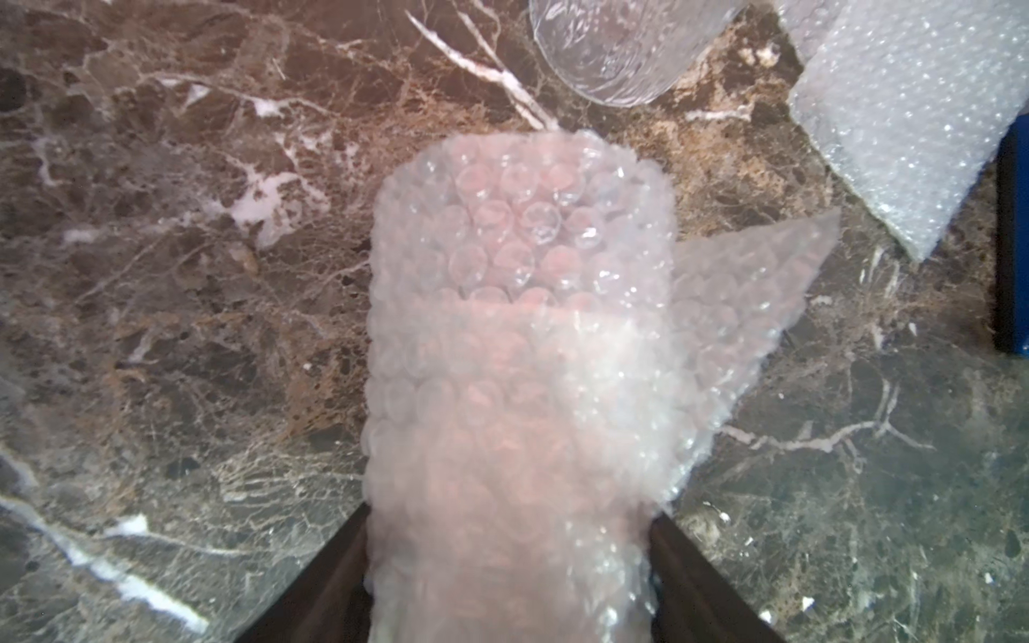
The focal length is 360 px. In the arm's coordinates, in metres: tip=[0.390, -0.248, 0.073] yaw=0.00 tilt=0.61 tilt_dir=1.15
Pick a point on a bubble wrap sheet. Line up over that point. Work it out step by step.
Bubble wrap sheet: pixel (909, 95)
Going straight down, the gripper lands at: (467, 451)
Offset right in the image ≈ 0.256 m
Offset up in the image ≈ 0.178 m
Image right, in the arm's axes = (cos(yaw), sin(yaw)) = (cos(0.00), sin(0.00)) = (1.000, 0.000)
Image up, in the arm's axes = (-sin(yaw), cos(yaw)) = (0.000, 1.000)
Move = offset right × image right + offset up × image up = 0.256 × (1.000, 0.000) + 0.178 × (0.000, 1.000) = (0.256, 0.178) m
Goal = tip + move = (0.390, -0.248) + (0.256, 0.178) = (0.646, -0.070) m
Distance to move = √(0.256² + 0.178²) = 0.312 m
Lined up already (within 0.02 m)? 0.312 ≥ 0.02, so no
